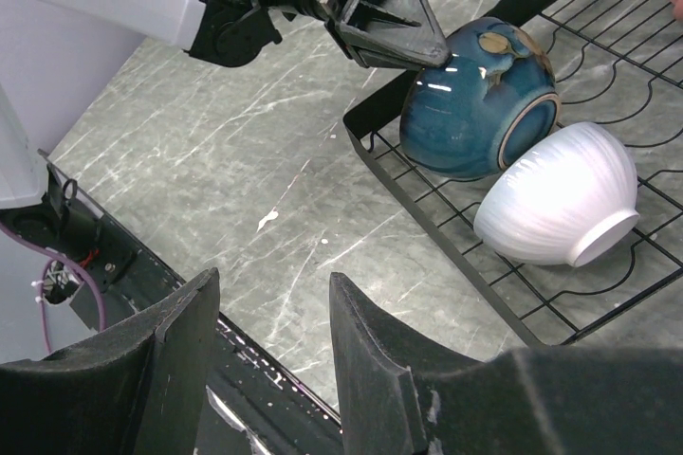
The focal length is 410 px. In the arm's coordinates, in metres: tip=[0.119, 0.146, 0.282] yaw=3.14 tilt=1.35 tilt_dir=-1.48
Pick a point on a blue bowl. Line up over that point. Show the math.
Blue bowl: at (480, 113)
Spot straight below the gripper: (408, 369)
Offset right in the picture ≈ 0.094 m
Offset up in the picture ≈ 0.142 m
Picture right, in the arm's axes = (cos(yaw), sin(yaw)) = (cos(3.14), sin(3.14)) = (-1.000, 0.002)
Picture up, in the arm's axes = (-sin(yaw), cos(yaw)) = (-0.002, -1.000)
Move = offset right · picture right + offset up · picture up = 0.094 · (-1.000, 0.002) + 0.142 · (-0.002, -1.000) = (-0.094, -0.142) m
Target = tip + move = (0.119, 0.146) + (-0.094, -0.142) = (0.025, 0.004) m
Distance to move = √((-0.094)² + (-0.142)²) = 0.170 m
Already lined up (within 0.02 m)? 0.170 ≥ 0.02, so no
